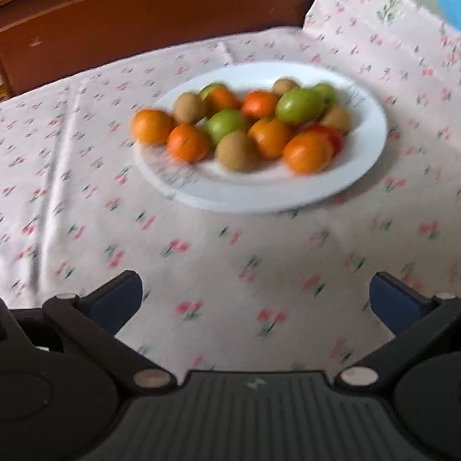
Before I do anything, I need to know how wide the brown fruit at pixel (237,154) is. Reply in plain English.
It's about 0.030 metres across.

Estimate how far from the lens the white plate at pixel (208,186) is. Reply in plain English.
About 0.237 metres from the camera.

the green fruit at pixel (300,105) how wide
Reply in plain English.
About 0.037 metres across.

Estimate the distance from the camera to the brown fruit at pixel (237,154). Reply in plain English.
Looks like 0.239 metres.

